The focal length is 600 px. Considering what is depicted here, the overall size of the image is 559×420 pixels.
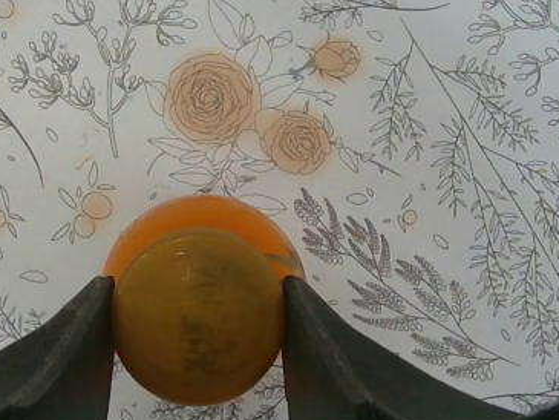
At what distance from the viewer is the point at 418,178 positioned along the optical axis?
0.263 metres

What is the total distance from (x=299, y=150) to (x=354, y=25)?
60 mm

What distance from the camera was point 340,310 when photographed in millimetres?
254

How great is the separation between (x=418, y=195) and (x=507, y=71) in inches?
2.63

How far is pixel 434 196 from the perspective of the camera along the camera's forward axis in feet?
0.863

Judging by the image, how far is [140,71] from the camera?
25.0 cm

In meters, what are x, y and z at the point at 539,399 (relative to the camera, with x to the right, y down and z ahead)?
(0.108, 0.079, 0.263)

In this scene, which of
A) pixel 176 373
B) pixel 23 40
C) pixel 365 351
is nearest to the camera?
pixel 365 351

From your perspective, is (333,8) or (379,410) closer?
(379,410)

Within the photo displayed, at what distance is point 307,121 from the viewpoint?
0.846 ft

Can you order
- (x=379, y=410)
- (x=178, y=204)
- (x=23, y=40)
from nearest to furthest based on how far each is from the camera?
(x=379, y=410) < (x=178, y=204) < (x=23, y=40)

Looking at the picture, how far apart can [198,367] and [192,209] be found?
0.048 meters

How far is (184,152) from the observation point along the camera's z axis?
25.0cm

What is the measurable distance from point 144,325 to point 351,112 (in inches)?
6.21

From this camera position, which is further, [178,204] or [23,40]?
[23,40]

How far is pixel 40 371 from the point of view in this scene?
84 mm

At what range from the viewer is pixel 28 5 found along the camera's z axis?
245 millimetres

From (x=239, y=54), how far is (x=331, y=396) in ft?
0.626

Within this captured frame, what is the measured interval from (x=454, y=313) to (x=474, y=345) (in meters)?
0.016

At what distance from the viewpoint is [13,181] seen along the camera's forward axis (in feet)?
0.785

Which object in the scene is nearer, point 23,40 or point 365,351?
point 365,351

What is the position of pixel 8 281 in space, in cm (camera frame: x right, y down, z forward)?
(-11.2, 2.9, 23.6)

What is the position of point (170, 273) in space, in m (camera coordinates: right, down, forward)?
(-0.024, 0.014, 0.132)
